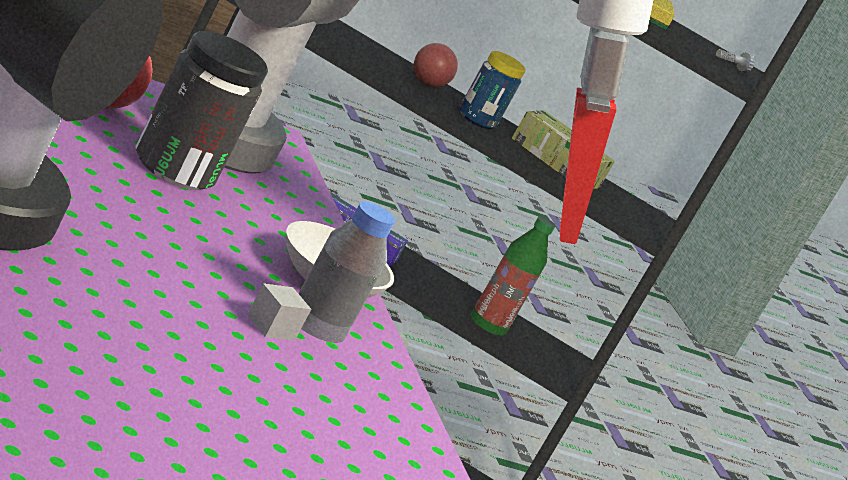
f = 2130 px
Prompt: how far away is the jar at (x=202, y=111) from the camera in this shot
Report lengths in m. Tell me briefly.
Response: 1.7m.

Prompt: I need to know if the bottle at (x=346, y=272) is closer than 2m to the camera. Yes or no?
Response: Yes.

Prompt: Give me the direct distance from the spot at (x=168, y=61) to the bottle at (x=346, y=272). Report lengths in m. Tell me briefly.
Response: Approximately 2.1m.

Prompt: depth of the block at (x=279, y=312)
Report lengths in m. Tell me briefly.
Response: 1.6m from the camera.

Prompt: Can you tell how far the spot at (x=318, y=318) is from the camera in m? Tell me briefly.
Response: Close to 1.6m.

